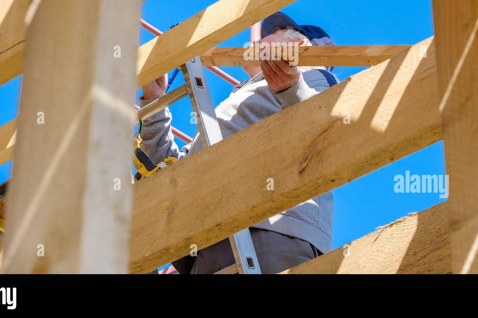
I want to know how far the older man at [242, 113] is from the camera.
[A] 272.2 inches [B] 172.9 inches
B
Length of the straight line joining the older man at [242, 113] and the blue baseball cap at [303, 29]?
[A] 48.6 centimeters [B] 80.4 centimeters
B
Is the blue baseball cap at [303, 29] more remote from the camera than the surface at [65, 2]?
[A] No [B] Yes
B
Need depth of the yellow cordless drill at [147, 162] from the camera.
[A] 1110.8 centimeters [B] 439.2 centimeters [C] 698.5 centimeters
B
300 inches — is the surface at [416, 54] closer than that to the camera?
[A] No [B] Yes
B
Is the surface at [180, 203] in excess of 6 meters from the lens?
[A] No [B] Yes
A
